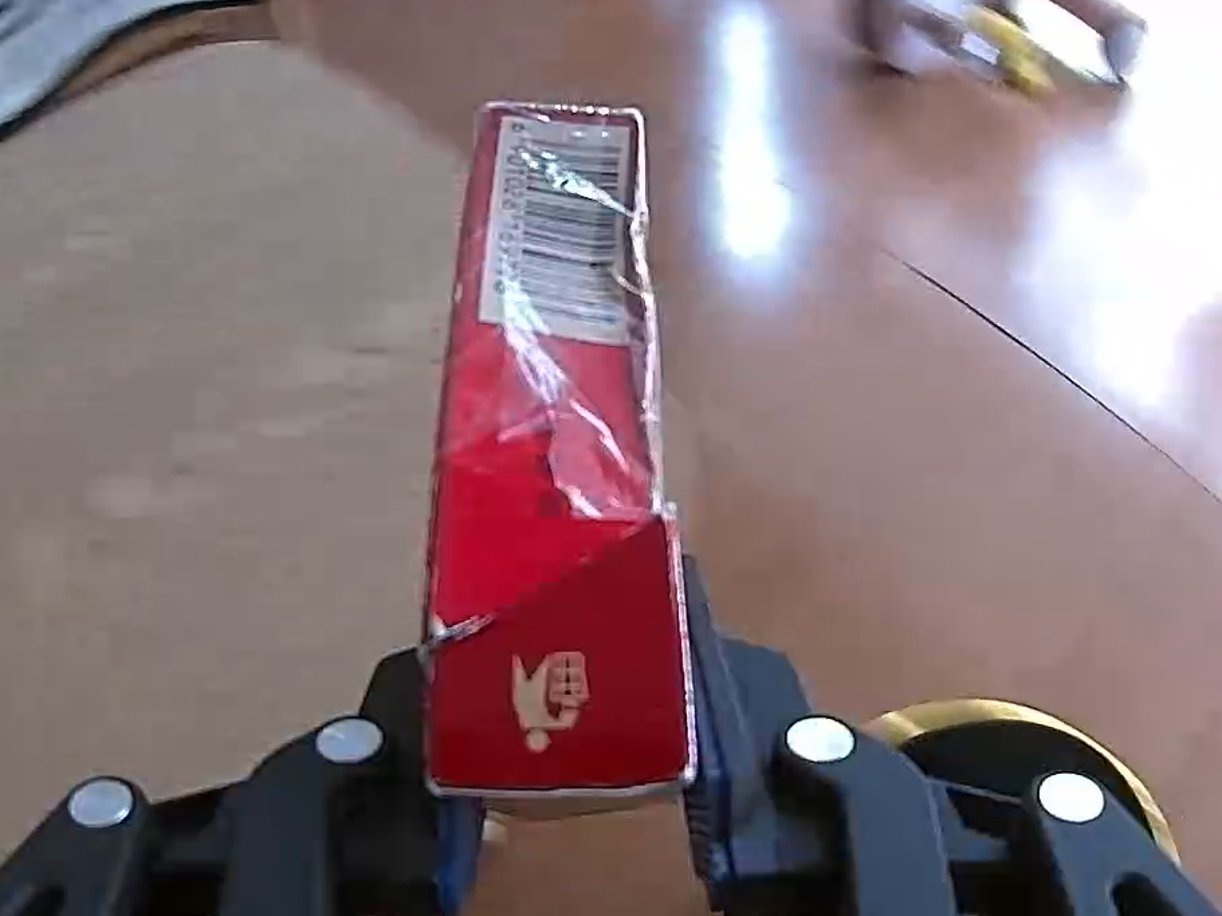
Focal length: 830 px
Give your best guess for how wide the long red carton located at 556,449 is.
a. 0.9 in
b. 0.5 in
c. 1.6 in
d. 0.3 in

a

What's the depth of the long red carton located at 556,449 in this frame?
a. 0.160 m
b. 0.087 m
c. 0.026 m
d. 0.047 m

b

